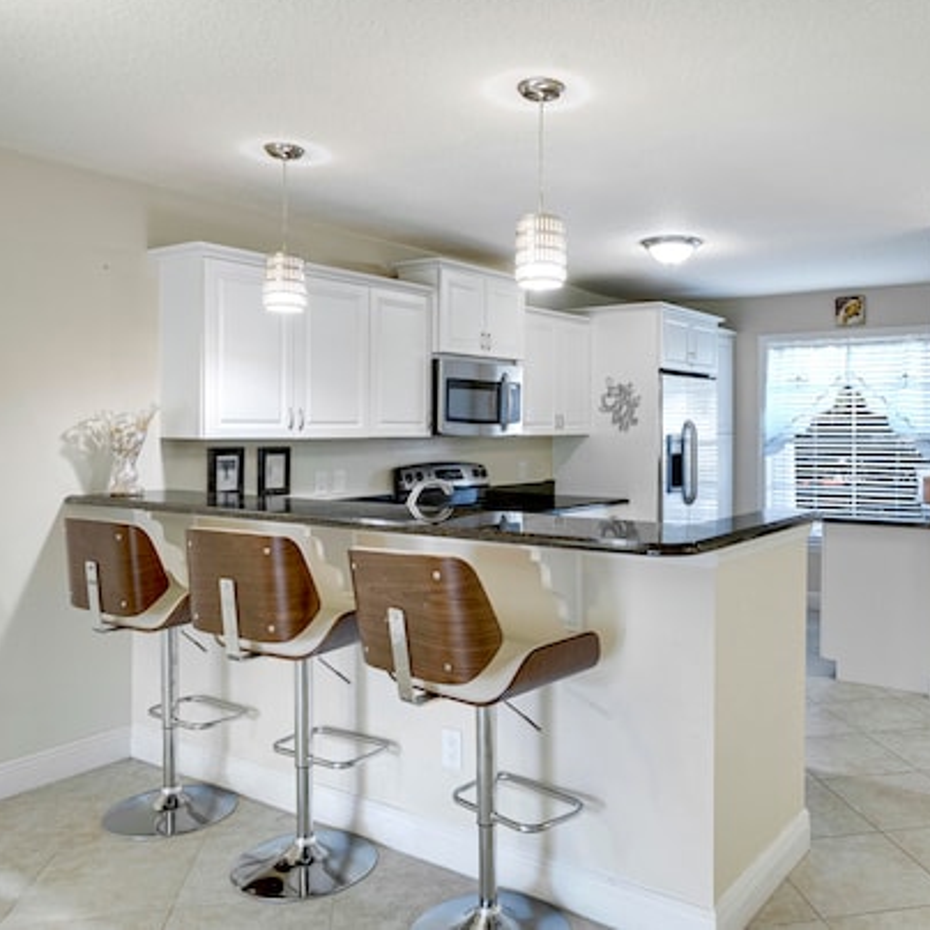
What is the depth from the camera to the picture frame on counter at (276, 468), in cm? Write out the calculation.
Edge pixels: (274, 446), (274, 496)
Physical span across the line of sight: about 23.5 cm
Span in the image = 496 - 446 = 50 px
Focal length: about 900 px
Depth = focal length * physical span / span in the image = 900 * 23.5 / 50 = 423.0 cm
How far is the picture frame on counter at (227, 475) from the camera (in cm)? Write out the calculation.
Edge pixels: (225, 447), (225, 497)
Physical span across the line of sight: about 22.2 cm
Span in the image = 497 - 447 = 50 px
Depth = focal length * physical span / span in the image = 900 * 22.2 / 50 = 399.6 cm
